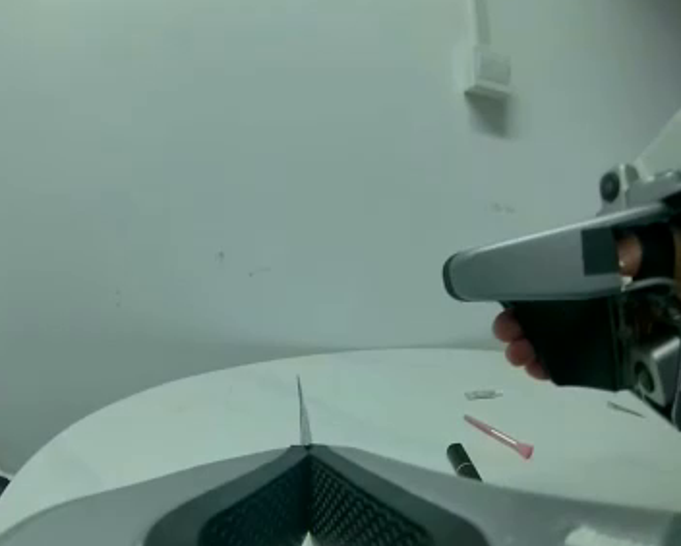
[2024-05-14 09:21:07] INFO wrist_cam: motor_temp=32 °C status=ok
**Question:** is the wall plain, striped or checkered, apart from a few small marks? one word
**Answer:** Plain

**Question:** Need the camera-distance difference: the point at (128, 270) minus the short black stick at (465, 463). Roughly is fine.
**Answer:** around 19 centimeters

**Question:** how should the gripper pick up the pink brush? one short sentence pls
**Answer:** Grip it gently around the middle of its thin handle and keep the jaws off the brush end.

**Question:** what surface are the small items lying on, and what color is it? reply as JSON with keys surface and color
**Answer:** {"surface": "table", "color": "white"}

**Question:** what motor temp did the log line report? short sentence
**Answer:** The log reported a motor temperature of 32 °C.

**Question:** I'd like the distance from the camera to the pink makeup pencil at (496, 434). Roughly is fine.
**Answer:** around 39 centimeters

